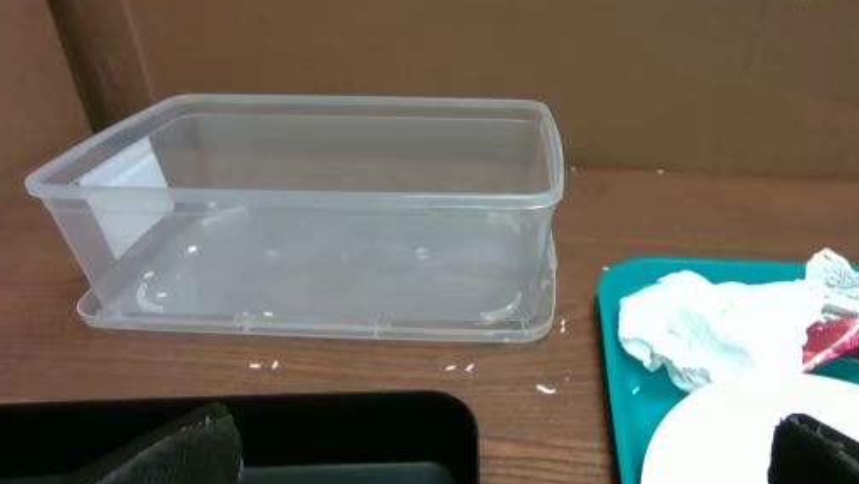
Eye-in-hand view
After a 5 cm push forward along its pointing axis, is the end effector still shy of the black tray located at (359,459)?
Yes.

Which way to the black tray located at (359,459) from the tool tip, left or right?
Left.

